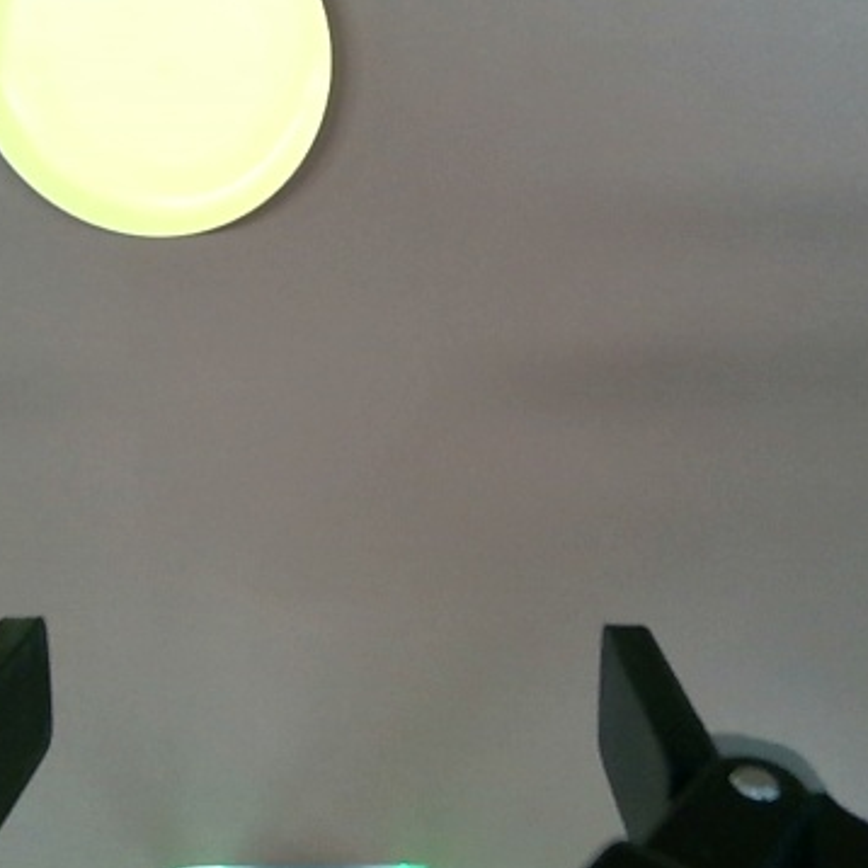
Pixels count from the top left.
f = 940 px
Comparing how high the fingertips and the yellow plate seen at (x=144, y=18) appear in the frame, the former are lower.
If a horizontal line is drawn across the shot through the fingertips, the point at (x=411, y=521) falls above it.
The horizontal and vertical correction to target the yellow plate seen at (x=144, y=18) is 115 mm left and 170 mm up.
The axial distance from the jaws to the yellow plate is 338 mm.
